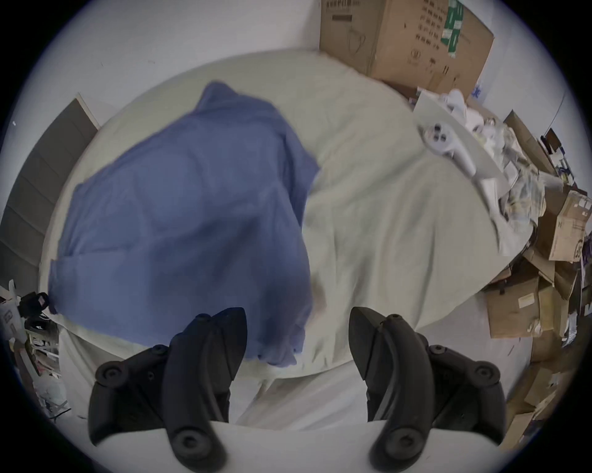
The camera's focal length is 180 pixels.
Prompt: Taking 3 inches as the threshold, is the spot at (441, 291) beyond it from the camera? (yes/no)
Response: Yes.

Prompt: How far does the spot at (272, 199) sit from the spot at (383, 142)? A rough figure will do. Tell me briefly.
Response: The straight-line distance between the spot at (383, 142) and the spot at (272, 199) is 8 inches.

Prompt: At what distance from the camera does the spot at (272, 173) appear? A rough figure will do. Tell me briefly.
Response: The camera sees the spot at (272, 173) at a depth of 9 inches.

